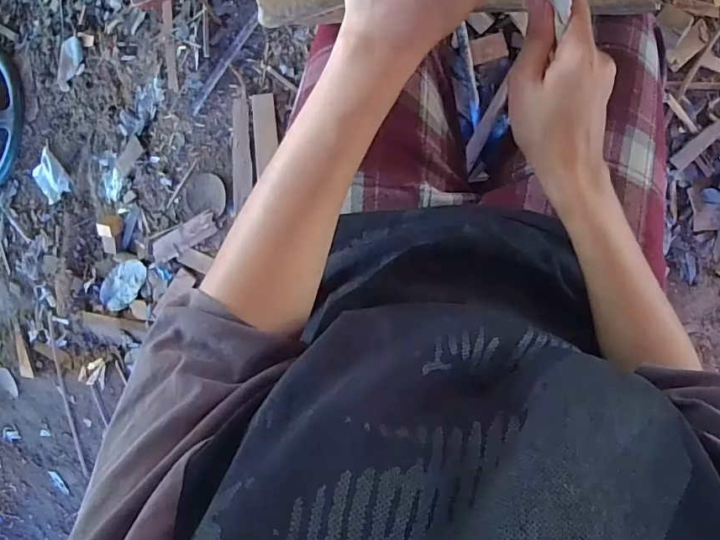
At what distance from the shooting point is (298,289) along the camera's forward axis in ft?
1.055

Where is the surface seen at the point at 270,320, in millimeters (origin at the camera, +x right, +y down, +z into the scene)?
(-55, 31, 311)

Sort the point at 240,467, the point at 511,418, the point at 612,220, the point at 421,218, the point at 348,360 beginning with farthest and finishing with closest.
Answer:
the point at 421,218, the point at 612,220, the point at 348,360, the point at 511,418, the point at 240,467

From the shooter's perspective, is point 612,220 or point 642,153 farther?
point 642,153

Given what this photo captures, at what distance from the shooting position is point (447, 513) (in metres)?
0.207

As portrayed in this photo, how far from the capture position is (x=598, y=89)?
0.282 m

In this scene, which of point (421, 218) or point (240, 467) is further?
point (421, 218)

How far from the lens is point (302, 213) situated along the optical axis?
0.987ft

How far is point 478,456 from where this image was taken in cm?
23.3

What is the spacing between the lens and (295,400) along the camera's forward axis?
24.9 cm

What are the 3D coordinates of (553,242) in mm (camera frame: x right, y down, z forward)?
(162, -22, 412)

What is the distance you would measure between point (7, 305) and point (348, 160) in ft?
4.617

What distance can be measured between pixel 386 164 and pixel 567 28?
0.200 metres

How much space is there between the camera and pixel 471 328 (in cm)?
30.0

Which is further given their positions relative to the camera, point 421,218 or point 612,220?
point 421,218

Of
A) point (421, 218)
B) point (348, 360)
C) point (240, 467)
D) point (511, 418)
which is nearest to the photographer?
point (240, 467)

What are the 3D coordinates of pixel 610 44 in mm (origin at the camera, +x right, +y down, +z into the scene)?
(251, -230, 445)

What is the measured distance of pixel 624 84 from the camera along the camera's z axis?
0.437 metres

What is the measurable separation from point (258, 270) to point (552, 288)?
0.750 feet

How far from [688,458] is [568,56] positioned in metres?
0.236

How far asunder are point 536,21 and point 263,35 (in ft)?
2.698

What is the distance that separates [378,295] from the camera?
36.6 cm

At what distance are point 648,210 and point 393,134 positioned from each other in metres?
0.246
